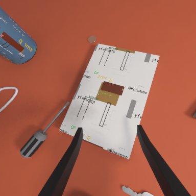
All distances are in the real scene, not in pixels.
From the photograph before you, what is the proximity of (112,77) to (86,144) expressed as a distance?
0.128 meters

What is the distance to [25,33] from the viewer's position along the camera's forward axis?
0.284 metres

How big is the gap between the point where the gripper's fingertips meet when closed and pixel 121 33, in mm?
221

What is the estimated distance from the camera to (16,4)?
38.6 centimetres

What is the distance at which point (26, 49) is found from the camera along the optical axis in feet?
0.933

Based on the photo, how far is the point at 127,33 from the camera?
10.39 inches

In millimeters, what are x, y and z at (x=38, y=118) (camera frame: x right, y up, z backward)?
(-116, -41, -258)

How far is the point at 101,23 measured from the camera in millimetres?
289

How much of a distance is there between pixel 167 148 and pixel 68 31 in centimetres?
32.3

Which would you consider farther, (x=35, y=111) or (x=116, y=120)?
(x=35, y=111)

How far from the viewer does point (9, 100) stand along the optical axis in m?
0.282

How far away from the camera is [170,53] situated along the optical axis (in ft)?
0.744

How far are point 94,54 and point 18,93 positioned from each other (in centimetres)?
18.6

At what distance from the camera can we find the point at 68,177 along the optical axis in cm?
10.4

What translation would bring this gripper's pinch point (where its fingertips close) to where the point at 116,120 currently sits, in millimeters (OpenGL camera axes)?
(17, 2, -58)

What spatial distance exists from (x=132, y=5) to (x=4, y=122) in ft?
1.250

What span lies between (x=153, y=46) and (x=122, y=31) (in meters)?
0.078

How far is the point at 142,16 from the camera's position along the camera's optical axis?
0.267m

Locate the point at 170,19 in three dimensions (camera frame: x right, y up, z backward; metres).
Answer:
(0.155, 0.168, -0.248)

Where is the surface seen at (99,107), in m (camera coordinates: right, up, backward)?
(0.004, -0.018, -0.219)

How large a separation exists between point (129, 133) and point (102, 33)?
22.4cm

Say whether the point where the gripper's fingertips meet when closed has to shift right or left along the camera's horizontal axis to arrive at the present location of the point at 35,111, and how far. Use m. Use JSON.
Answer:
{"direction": "left", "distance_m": 0.140}
